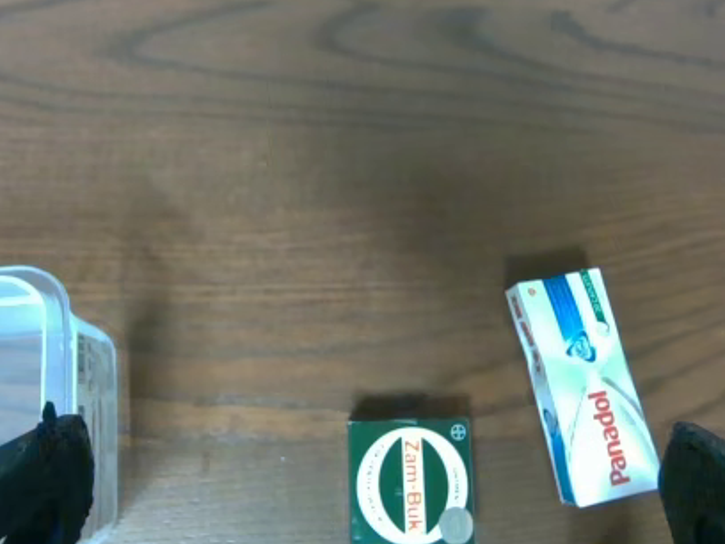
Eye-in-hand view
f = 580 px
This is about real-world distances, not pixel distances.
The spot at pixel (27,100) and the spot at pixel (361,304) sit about 0.240 metres from each other.
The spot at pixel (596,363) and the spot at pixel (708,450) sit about 0.237 metres from each other.
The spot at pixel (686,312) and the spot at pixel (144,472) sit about 0.327 metres from each other.
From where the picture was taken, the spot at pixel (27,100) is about 0.353 metres away.
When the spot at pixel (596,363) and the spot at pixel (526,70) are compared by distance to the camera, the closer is the spot at pixel (596,363).
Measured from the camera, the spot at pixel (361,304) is 0.337 metres away.
